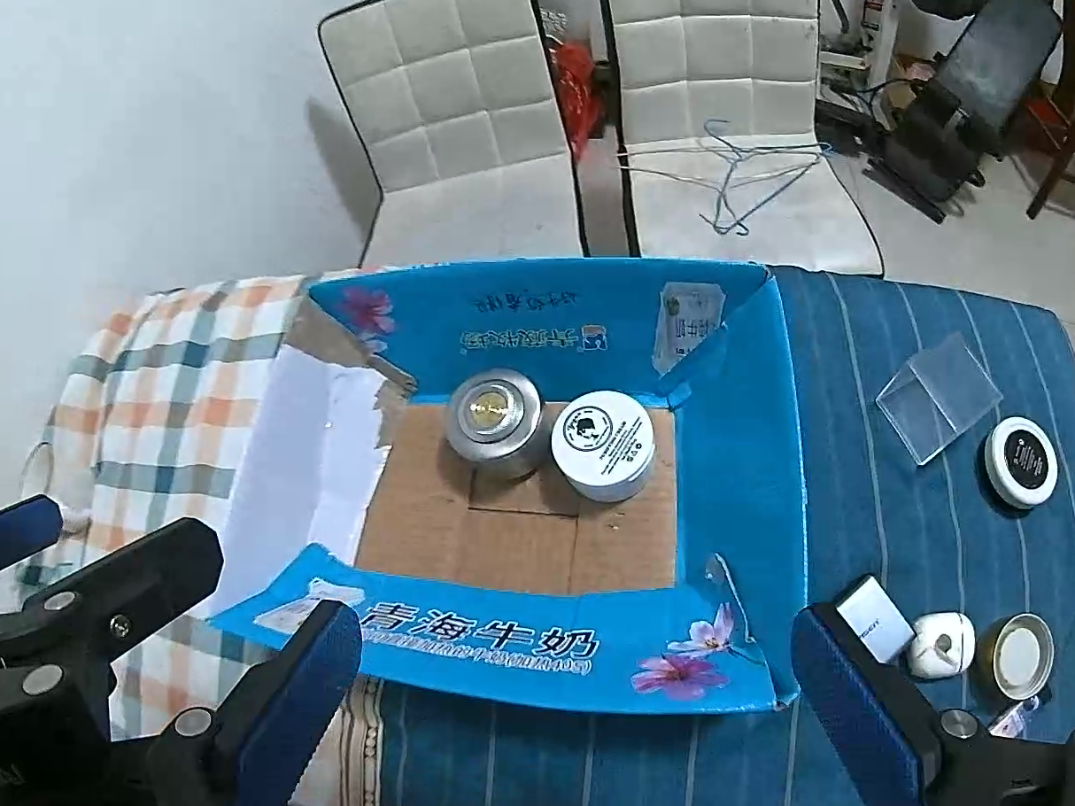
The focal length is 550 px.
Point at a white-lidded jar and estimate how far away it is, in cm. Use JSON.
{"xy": [603, 445], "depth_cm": 35.9}
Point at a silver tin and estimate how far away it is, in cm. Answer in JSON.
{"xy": [492, 417], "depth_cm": 36.6}
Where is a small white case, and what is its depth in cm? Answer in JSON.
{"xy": [876, 627], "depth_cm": 30.7}
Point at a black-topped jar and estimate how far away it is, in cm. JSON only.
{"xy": [1022, 461], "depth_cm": 32.8}
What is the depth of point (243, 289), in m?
0.541
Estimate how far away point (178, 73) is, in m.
0.553
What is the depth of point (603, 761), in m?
0.326
